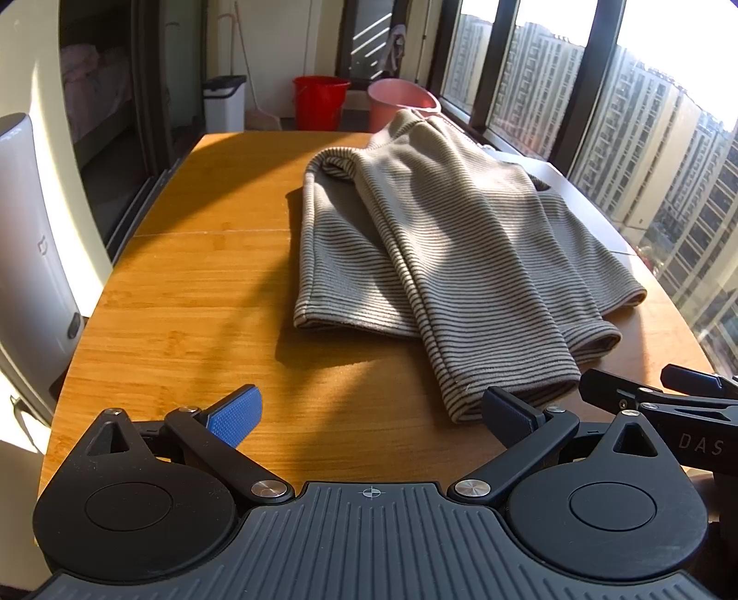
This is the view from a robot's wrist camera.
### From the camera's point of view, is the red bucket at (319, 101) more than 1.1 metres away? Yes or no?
yes

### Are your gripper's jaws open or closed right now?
Open

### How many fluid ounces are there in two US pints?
32 fluid ounces

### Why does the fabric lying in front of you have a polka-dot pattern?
The fabric doesn't have polka dots; it has thin stripes.

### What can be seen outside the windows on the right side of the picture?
Tall apartment-style buildings are visible outside the windows.

